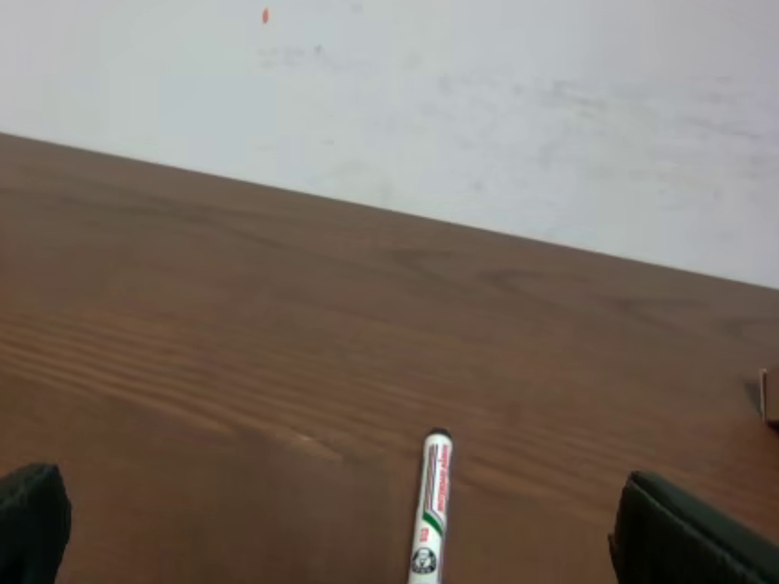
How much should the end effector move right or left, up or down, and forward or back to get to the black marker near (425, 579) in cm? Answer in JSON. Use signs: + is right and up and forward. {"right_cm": 3.8, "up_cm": -15.1, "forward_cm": 10.2}
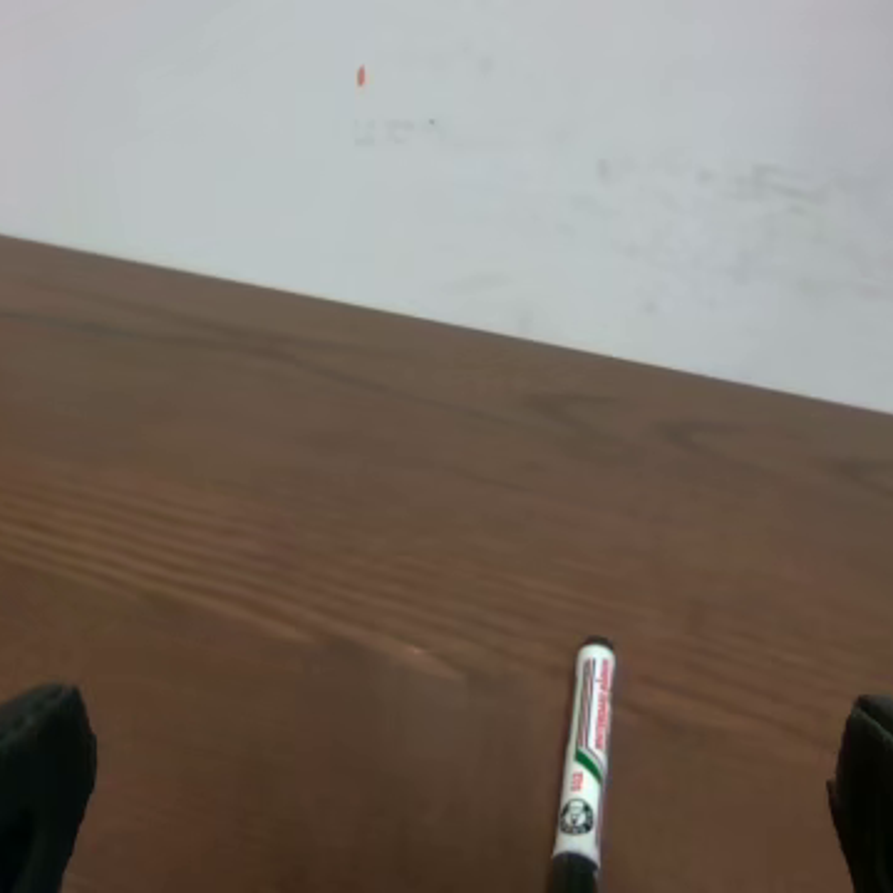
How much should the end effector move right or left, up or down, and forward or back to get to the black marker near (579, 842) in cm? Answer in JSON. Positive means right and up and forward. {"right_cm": 3.8, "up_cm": -15.1, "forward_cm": 10.2}
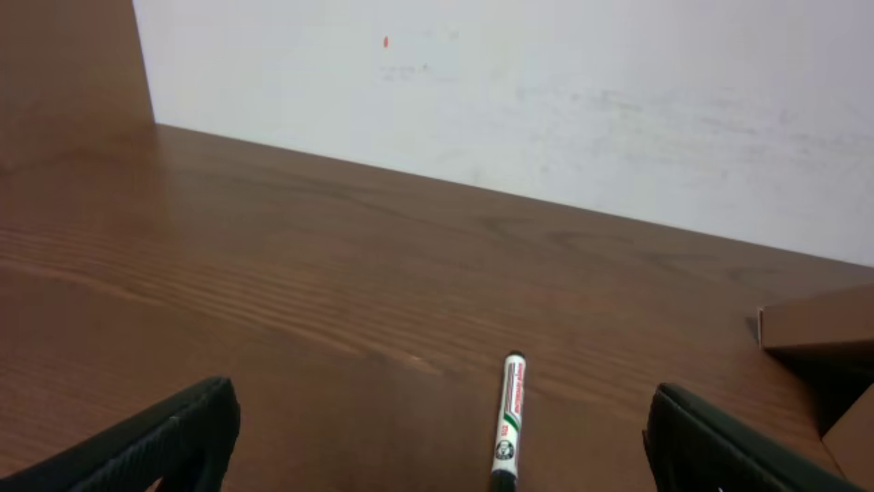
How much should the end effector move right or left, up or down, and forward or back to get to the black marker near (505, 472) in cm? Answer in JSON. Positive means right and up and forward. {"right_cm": 3.7, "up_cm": -15.2, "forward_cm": 9.8}
